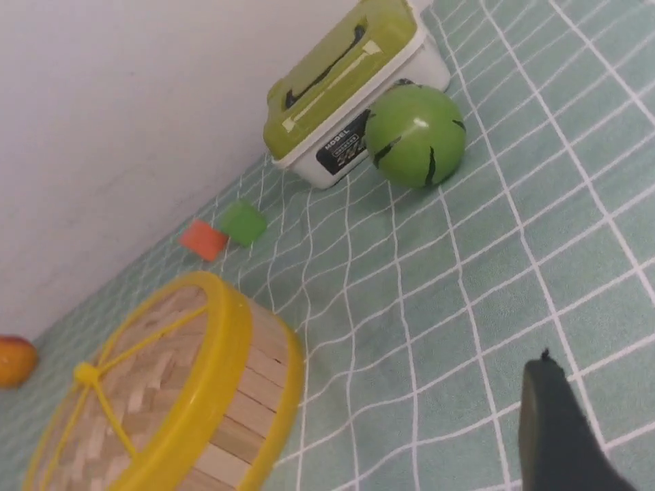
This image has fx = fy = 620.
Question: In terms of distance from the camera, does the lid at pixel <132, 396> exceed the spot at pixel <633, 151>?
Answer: yes

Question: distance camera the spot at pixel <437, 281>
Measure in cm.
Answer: I'd estimate 41.4 cm.

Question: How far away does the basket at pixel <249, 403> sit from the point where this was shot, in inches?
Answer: 16.5 in.

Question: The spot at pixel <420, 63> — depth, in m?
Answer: 0.548 m.

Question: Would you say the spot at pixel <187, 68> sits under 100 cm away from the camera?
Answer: yes

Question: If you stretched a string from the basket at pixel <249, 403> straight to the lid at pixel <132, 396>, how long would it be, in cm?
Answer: Estimated: 7.9 cm.

